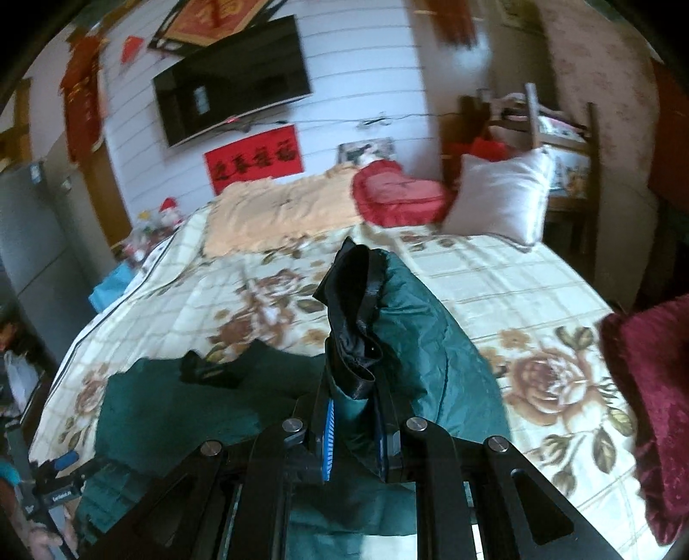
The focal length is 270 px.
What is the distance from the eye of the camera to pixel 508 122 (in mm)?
655

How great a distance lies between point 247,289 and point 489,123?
3.574ft

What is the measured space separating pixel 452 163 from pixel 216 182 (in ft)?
3.742

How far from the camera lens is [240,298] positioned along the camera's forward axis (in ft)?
1.909

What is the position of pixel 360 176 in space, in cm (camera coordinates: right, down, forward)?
(5.6, -55.1, 103.8)

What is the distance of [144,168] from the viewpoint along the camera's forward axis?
100.0 centimetres

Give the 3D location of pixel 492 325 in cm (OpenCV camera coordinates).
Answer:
(23.4, 3.2, 38.2)

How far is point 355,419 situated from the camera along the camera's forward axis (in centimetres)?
9.8

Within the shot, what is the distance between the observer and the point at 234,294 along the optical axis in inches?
23.79

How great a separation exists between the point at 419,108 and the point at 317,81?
46.6cm

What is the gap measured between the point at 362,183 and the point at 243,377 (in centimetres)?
91.2

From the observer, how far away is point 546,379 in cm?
28.1

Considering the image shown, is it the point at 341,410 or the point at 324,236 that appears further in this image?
the point at 324,236

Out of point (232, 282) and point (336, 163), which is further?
point (336, 163)

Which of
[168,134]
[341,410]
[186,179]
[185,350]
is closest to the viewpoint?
[341,410]

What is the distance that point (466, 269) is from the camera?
0.520m

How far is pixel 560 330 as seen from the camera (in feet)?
1.112

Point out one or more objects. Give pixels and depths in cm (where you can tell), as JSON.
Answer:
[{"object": "television", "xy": [233, 82]}, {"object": "dark red cushion", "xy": [650, 401]}, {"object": "fridge", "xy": [35, 241]}, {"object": "jacket", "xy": [172, 409], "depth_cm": 28.5}]
